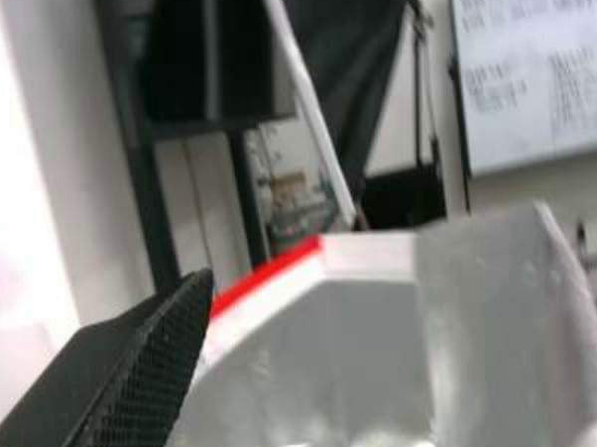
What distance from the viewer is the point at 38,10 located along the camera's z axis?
3.113 feet

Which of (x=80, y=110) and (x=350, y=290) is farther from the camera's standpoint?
(x=80, y=110)

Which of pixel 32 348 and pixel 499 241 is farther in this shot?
pixel 32 348

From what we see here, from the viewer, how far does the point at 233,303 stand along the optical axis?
15.73 inches

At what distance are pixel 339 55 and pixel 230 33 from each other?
319 millimetres

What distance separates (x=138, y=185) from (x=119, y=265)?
0.123 metres

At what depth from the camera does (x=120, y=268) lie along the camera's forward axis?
3.265 feet

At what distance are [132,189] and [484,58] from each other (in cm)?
182.9

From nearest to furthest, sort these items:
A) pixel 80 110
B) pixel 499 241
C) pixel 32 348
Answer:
pixel 499 241 → pixel 32 348 → pixel 80 110

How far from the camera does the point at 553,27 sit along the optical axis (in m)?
2.217

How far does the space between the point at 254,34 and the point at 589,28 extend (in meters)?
1.891

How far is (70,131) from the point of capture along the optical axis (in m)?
0.963

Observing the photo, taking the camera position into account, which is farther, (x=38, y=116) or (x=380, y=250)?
(x=38, y=116)

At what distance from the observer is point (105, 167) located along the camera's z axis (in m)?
1.017

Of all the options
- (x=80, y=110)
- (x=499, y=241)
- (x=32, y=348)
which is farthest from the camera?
(x=80, y=110)

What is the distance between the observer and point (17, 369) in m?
0.812

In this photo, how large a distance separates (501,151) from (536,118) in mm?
207

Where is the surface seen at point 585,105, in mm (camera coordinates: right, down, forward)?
(1440, -451, 2279)

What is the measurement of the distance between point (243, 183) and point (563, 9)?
5.565ft

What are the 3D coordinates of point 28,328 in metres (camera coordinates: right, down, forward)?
(-0.411, 0.123, 0.800)

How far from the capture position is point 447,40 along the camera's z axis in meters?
2.336

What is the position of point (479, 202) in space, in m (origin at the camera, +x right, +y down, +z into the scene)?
(0.987, -0.087, 2.543)

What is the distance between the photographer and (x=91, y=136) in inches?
39.50
